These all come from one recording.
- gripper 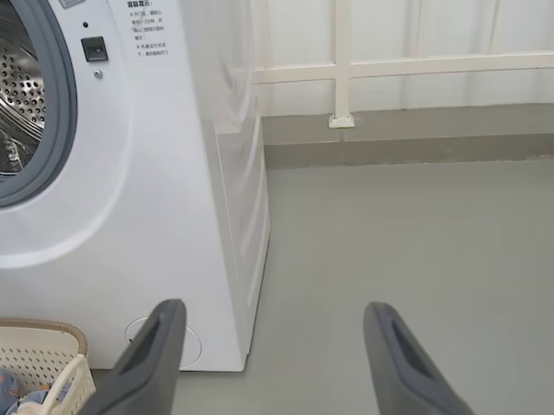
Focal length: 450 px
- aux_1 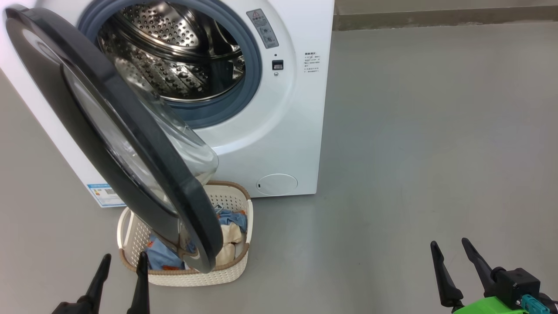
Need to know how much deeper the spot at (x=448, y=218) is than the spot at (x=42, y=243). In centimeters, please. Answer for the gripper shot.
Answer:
44.4 cm, approximately.
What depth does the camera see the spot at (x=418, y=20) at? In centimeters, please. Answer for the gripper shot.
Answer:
Close to 119.9 cm.
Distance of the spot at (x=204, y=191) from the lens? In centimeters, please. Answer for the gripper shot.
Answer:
Looks like 48.3 cm.
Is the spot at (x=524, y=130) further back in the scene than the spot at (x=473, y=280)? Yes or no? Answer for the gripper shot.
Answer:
Yes.
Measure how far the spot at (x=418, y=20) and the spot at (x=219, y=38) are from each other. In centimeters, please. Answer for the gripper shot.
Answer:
It's about 83.5 cm.
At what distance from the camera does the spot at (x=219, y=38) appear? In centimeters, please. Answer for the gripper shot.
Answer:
I'd say 53.5 cm.
